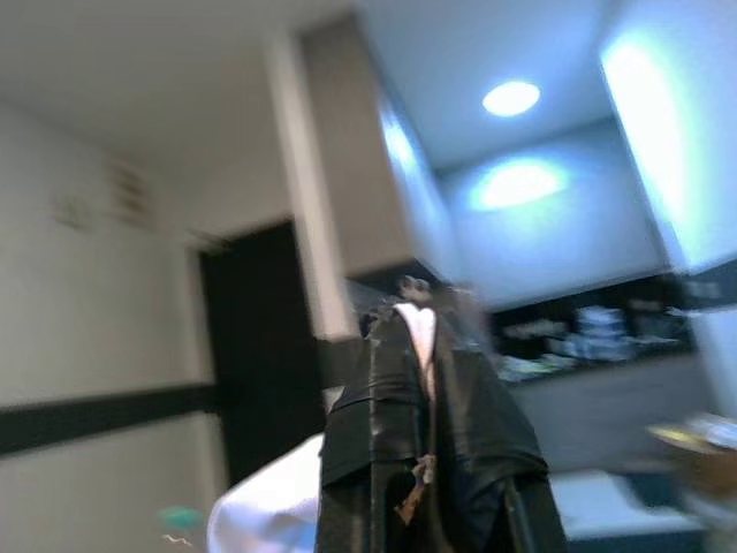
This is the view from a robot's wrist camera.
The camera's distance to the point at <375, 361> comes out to 7.6 centimetres.
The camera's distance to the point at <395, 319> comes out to 9.4 centimetres.
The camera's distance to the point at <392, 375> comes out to 7.6 centimetres.
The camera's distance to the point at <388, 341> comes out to 8.5 centimetres.
